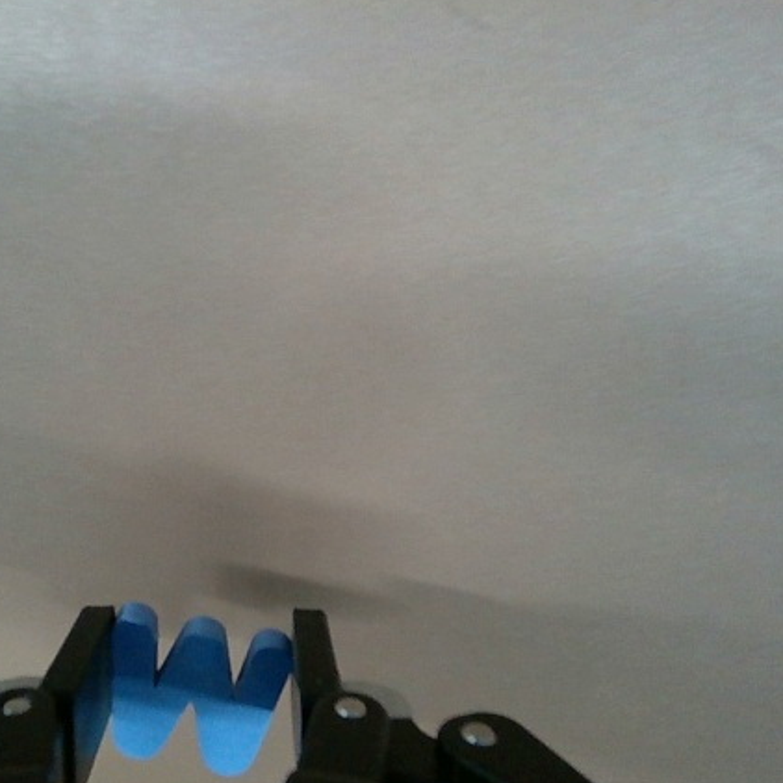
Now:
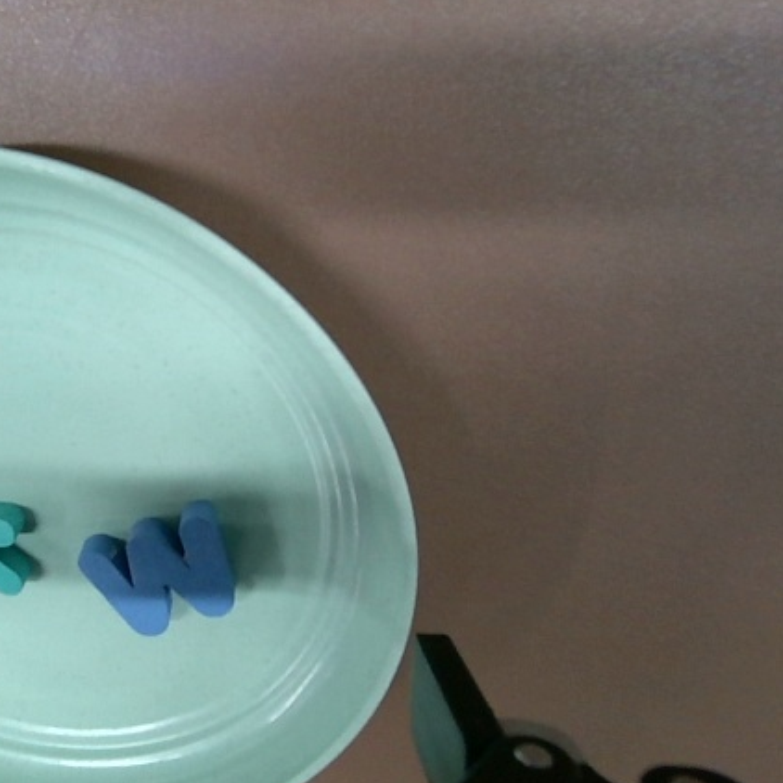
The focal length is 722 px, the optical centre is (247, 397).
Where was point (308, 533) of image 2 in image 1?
out of view
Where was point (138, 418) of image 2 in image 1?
out of view
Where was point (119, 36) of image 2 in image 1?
out of view
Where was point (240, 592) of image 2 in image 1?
out of view
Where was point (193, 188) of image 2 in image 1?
out of view
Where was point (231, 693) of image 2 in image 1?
out of view
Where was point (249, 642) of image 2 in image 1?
out of view
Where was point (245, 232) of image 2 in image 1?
out of view
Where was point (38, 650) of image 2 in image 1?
out of view
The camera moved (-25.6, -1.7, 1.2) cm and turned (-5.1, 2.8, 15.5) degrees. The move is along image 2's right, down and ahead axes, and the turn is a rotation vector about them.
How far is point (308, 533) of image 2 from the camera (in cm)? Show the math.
Same point in image 1: out of view, so can't triangulate
Depth ≈ 18.9 cm
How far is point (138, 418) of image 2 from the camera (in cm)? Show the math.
Same point in image 1: out of view, so can't triangulate
Depth ≈ 18.1 cm
